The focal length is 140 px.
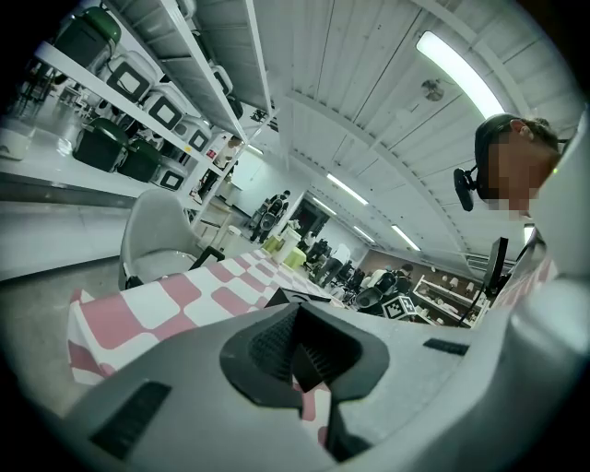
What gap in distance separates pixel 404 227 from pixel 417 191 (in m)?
2.27

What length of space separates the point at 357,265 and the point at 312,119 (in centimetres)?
503.7

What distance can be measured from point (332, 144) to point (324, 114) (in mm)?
983

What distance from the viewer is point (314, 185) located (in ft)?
15.92

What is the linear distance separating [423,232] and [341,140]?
3.38 meters

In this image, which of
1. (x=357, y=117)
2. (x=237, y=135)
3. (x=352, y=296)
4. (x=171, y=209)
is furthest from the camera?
(x=352, y=296)

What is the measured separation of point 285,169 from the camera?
4701 mm

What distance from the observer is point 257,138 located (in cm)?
436.3

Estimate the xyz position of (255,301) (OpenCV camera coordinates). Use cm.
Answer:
(-10.8, 18.1, 34.1)

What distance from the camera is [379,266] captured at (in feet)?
15.28

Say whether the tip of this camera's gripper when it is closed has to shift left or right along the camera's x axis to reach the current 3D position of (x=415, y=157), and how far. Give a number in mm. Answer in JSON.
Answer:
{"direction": "right", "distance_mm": 1883}

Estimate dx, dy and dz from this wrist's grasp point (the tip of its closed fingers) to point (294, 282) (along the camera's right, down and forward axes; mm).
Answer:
(-18, 183, 545)

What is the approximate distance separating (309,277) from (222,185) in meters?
4.49

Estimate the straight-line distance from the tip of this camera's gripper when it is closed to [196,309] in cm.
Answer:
22.5

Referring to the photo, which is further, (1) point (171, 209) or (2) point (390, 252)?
(2) point (390, 252)

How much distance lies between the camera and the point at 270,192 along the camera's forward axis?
4.77 meters

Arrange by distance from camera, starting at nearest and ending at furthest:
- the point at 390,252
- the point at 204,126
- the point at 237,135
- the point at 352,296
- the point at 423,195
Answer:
the point at 204,126 → the point at 237,135 → the point at 423,195 → the point at 352,296 → the point at 390,252

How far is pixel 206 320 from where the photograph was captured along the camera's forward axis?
0.20 meters

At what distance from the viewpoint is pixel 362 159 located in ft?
8.31

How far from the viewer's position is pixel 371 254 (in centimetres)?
505.0

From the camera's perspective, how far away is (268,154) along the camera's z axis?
4.63m

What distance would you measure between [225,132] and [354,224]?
475.7 cm

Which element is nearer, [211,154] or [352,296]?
[211,154]

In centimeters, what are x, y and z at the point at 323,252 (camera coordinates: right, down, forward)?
(93.2, 63.6, 480.4)

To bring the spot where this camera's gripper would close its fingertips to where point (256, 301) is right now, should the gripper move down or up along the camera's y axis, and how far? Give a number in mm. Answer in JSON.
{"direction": "down", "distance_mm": 129}

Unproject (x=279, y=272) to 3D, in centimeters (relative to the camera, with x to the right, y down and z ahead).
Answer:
(-8.1, 18.7, 65.9)

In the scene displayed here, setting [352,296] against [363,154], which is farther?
[352,296]
